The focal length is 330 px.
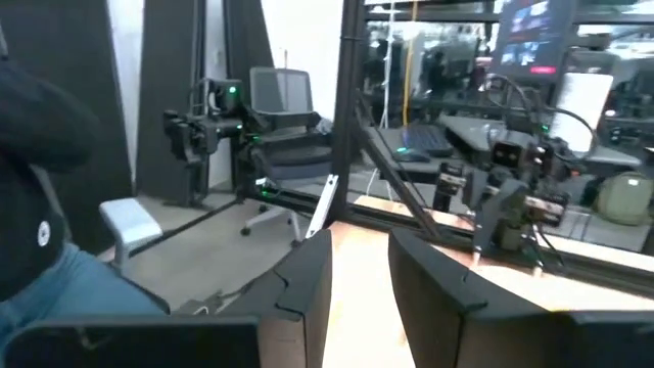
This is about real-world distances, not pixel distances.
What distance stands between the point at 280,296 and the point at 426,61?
398.9 cm

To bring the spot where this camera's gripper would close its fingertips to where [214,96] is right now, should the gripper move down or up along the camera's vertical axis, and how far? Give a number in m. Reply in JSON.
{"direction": "up", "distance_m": 0.239}

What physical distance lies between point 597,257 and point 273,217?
2.61 metres

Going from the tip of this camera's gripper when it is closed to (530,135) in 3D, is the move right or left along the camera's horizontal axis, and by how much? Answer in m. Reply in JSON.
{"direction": "right", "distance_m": 0.296}

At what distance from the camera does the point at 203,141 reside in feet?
2.42

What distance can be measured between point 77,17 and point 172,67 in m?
0.78

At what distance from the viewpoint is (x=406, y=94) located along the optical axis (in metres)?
3.73

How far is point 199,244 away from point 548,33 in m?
2.52

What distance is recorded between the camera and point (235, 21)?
2.57m

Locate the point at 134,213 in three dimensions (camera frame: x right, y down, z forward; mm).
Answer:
(-611, 86, 1021)

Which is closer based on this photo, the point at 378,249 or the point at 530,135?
the point at 530,135

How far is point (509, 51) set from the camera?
146.4 cm

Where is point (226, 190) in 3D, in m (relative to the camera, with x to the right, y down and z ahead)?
(-1.114, 0.054, 3.539)

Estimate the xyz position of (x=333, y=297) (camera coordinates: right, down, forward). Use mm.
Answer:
(6, 186, 546)

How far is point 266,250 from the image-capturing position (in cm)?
255.0

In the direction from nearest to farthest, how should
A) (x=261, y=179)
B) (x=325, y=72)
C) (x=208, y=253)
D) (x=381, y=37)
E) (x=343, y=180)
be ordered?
1. (x=343, y=180)
2. (x=261, y=179)
3. (x=208, y=253)
4. (x=325, y=72)
5. (x=381, y=37)

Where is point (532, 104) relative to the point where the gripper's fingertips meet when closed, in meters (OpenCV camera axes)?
(0.320, -0.150, 0.424)

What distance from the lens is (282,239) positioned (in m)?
2.72

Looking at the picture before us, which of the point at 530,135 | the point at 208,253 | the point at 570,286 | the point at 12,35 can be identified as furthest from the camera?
the point at 208,253

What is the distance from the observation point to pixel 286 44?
3.04 metres

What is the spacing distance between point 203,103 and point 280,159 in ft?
0.87

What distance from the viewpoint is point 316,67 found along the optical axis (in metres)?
3.10

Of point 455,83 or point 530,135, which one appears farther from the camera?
point 455,83

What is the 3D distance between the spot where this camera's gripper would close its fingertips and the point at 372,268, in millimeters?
550

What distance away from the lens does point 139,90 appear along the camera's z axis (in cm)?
258.7

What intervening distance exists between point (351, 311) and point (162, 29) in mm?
2640

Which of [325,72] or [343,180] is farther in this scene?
[325,72]
